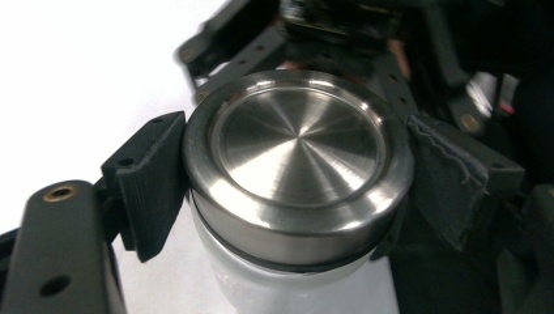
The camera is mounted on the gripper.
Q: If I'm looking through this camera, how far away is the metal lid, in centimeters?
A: About 8.4 centimetres
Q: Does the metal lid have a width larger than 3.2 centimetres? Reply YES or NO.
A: YES
